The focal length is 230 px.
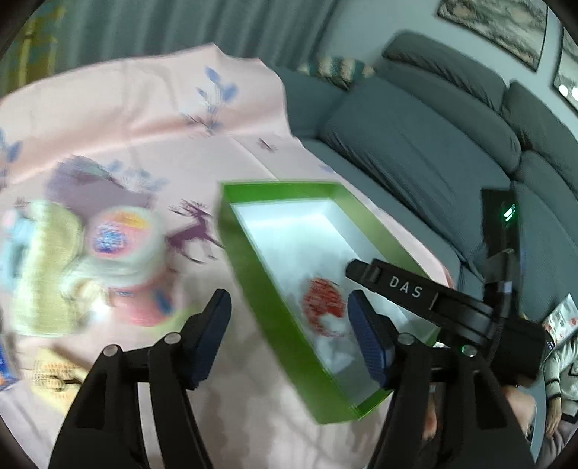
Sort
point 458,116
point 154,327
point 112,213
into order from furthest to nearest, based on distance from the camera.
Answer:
1. point 458,116
2. point 154,327
3. point 112,213

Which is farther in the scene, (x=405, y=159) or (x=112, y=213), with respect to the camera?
(x=405, y=159)

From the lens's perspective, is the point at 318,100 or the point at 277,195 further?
the point at 318,100

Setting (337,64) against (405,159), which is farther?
(337,64)

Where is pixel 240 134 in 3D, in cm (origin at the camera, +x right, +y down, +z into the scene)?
(-12.9, -26.9, 56.3)

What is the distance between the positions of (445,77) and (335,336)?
970mm

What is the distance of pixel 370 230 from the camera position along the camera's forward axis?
1.055ft

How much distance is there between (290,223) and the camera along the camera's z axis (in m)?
0.351

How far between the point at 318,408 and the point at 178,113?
1.959ft

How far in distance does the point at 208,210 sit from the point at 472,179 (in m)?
0.719

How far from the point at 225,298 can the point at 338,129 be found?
0.750 meters

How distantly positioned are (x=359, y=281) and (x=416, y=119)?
701 mm

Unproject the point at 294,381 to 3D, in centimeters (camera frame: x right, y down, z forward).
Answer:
(0.4, 13.6, 17.9)

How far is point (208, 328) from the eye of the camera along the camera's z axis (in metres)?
0.083

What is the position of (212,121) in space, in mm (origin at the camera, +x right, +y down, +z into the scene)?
(-195, -287, 505)

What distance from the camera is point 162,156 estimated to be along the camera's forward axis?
38.2cm

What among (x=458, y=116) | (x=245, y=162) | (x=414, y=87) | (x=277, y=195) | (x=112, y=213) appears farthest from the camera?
(x=414, y=87)

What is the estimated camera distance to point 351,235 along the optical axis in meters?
0.350

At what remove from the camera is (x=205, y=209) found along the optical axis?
0.316 metres

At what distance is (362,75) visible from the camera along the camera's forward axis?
0.780 meters

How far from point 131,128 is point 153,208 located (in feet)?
0.956

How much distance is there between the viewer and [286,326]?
6.75 inches

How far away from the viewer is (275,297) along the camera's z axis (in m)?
0.178
